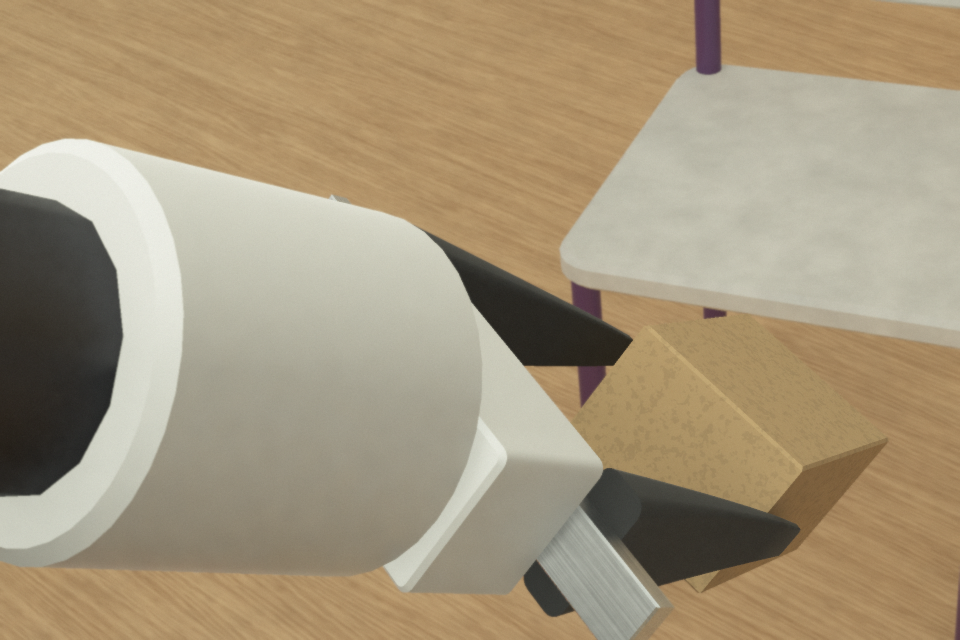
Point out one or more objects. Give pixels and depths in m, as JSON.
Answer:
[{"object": "box", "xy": [729, 423], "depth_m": 0.441}]

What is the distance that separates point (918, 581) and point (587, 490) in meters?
1.687

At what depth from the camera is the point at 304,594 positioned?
2.052m

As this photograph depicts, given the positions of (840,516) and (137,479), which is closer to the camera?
(137,479)

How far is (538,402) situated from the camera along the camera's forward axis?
0.377 m

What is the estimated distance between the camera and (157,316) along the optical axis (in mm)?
295

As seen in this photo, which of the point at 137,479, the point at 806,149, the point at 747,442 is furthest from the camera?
the point at 806,149

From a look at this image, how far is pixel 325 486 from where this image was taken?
0.325m

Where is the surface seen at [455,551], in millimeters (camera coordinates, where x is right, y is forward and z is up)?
(-5, 359, -45)

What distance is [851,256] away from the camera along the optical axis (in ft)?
5.510

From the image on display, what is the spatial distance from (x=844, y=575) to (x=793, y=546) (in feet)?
5.071

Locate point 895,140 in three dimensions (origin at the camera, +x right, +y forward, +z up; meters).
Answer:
(0.416, 1.842, 0.180)

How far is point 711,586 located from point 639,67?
8.580ft

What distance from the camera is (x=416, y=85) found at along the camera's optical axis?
3.035 m

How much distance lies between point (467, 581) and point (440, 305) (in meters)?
0.060

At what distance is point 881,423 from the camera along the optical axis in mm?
2204

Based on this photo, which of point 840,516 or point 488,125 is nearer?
point 840,516

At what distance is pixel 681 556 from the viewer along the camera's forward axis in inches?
16.08
